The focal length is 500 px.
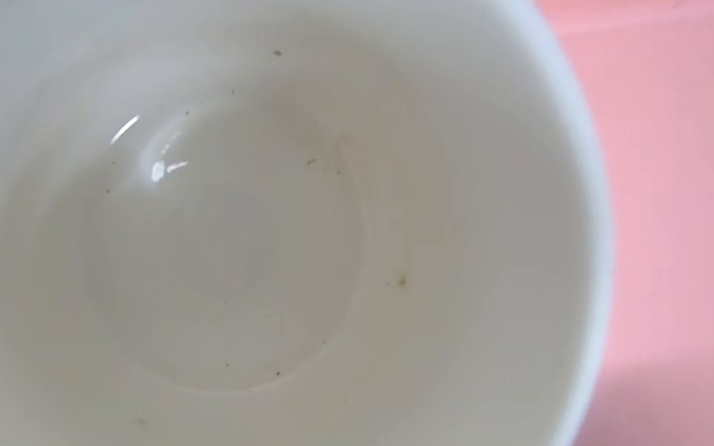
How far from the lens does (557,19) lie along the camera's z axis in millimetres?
158

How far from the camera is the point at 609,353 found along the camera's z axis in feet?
0.564

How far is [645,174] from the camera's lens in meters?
0.172

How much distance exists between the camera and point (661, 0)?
16.5 centimetres

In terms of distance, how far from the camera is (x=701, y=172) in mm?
178

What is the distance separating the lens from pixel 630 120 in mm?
170

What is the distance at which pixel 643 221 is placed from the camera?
0.173 m

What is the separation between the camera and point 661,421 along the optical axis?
0.585ft
